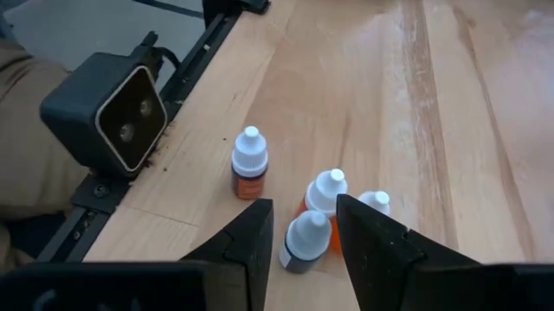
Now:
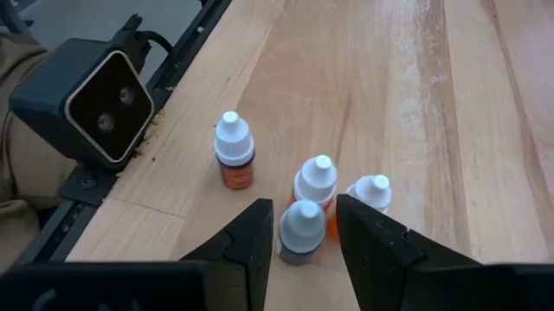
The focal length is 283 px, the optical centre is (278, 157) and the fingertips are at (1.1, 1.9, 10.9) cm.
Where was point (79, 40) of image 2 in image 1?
[104, 54]
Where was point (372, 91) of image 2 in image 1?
[368, 112]
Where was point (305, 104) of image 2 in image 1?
[308, 121]
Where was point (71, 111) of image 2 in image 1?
[100, 122]
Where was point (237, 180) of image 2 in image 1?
[249, 191]
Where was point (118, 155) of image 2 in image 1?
[133, 165]
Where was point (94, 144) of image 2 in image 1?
[116, 154]
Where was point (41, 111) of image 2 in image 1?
[73, 120]
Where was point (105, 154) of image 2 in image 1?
[123, 163]
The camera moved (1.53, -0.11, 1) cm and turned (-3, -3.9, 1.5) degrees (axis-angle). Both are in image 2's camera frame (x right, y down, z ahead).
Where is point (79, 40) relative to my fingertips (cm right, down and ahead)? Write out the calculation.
Match in image 1: (104, 54)
Lens distortion: small
Without the rotation = (104, 54) rotated by (3, 3.9, -1.5) degrees = (124, 46)
Parallax in x = 124 − 79 = 45 px
Pixels from centre = 124 − 278 = -154 px
Depth = (focal length × move right − pixels from centre × move ahead) ÷ parallax = (283 × 1.53 − (-154) × 1) ÷ 45 = (432.99 − (-154)) ÷ 45 = 586.99 ÷ 45 = 13.0 cm
Right of the camera ≈ -9.3 cm
Down from the camera ≈ -5.5 cm
From the fingertips = (right, down, depth) − fingertips = (-9.3, -5.5, 13.0) − (1.1, 1.9, 10.9) = (-10.4, -7.4, 2.1) cm
Between the fingers? no
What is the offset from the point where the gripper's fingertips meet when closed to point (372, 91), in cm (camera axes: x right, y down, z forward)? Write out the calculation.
Match in image 1: (368, 112)
Lens distortion: small
Without the rotation = (368, 112) rotated by (3, 3.9, -1.5) degrees = (389, 93)
Parallax in x = 389 − 372 = 17 px
Pixels from centre = 389 − 278 = 111 px
Depth = (focal length × move right − pixels from centre × move ahead) ÷ parallax = (283 × 1.53 − 111 × 1) ÷ 17 = (432.99 − 111) ÷ 17 = 321.99 ÷ 17 = 18.9 cm
Right of the camera ≈ 6.4 cm
Down from the camera ≈ -4.5 cm
From the fingertips = (right, down, depth) − fingertips = (6.4, -4.5, 18.9) − (1.1, 1.9, 10.9) = (5.3, -6.4, 8.0) cm
Between the fingers? no
